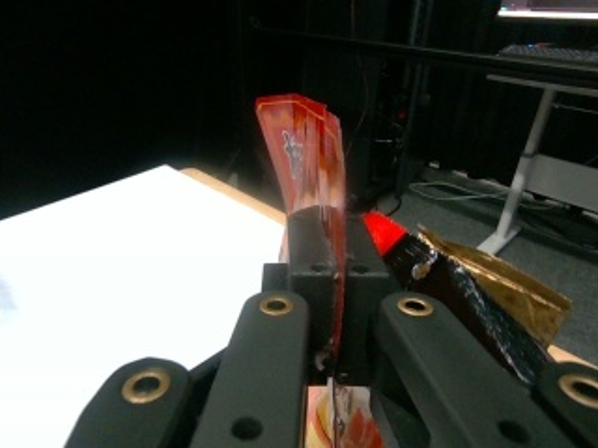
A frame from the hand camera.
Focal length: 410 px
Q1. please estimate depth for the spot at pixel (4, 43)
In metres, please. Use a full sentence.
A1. The range from the camera to the spot at pixel (4, 43) is 1.04 m.

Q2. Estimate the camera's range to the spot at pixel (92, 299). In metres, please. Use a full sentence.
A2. Seen from the camera, the spot at pixel (92, 299) lies at a depth of 0.48 m.

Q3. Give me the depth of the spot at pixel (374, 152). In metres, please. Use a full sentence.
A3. Relative to the camera, the spot at pixel (374, 152) sits at a depth of 1.83 m.

